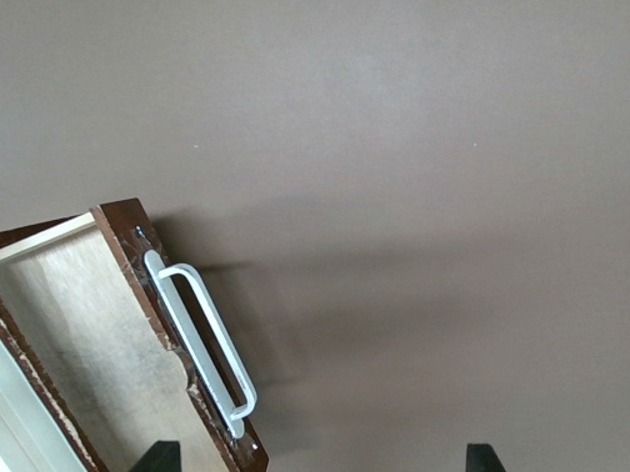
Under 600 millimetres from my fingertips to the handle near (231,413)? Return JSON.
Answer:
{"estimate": true}
